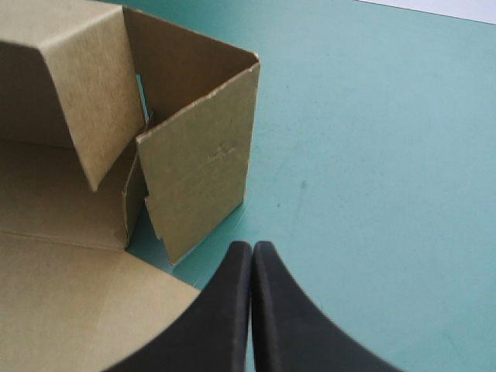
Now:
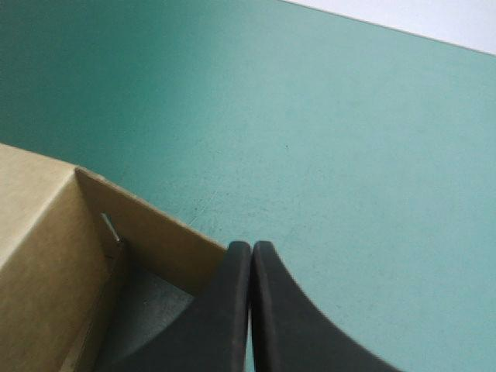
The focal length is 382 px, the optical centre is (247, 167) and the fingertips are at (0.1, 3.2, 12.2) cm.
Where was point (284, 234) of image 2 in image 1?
[289, 146]
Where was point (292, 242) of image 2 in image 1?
[296, 152]
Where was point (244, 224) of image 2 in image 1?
[256, 141]
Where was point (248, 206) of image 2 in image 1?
[258, 128]
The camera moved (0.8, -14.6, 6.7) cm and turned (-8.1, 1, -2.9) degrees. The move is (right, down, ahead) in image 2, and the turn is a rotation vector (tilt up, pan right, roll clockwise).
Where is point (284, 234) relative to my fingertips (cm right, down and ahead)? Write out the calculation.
Match in image 1: (289, 146)
Lens distortion: small
Corrected for the turn = (289, 146) rotated by (8.1, -1, 2.9) degrees = (285, 93)
Disparity in y = 93 − 234 = -141 px
Pixels from centre = 93 − 167 = -74 px
Depth = (focal length × move down − pixels from centre × move ahead) ÷ disparity = (382 × (-14.6) − (-74) × 6.7) ÷ (-141) = (-5577.2 − (-495.8)) ÷ (-141) = -5081.4 ÷ (-141) = 36.0 cm
Right of the camera = (x − centre x) × depth ÷ focal length = (284 − 247) × 36.0 ÷ 382 = 3.5 cm
Down from the camera = (y − centre y) × depth ÷ focal length = (234 − 167) × 36.0 ÷ 382 = 6.3 cm
From the fingertips = (right, down, depth) − fingertips = (3.5, 6.3, 36.0) − (0.1, 3.2, 12.2) = (3.4, 3.1, 23.8) cm
Would the fingertips close on that exact spot? no
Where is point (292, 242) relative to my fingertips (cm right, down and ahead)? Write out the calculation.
Match in image 1: (296, 152)
Lens distortion: small
Corrected for the turn = (296, 152) rotated by (8.1, -1, 2.9) degrees = (292, 100)
Disparity in y = 100 − 242 = -142 px
Pixels from centre = 100 − 167 = -67 px
Depth = (focal length × move down − pixels from centre × move ahead) ÷ disparity = (382 × (-14.6) − (-67) × 6.7) ÷ (-142) = (-5577.2 − (-448.9)) ÷ (-142) = -5128.3 ÷ (-142) = 36.1 cm
Right of the camera = (x − centre x) × depth ÷ focal length = (292 − 247) × 36.1 ÷ 382 = 4.3 cm
Down from the camera = (y − centre y) × depth ÷ focal length = (242 − 167) × 36.1 ÷ 382 = 7.1 cm
From the fingertips = (right, down, depth) − fingertips = (4.3, 7.1, 36.1) − (0.1, 3.2, 12.2) = (4.2, 3.9, 23.9) cm
Would the fingertips close on that exact spot? no
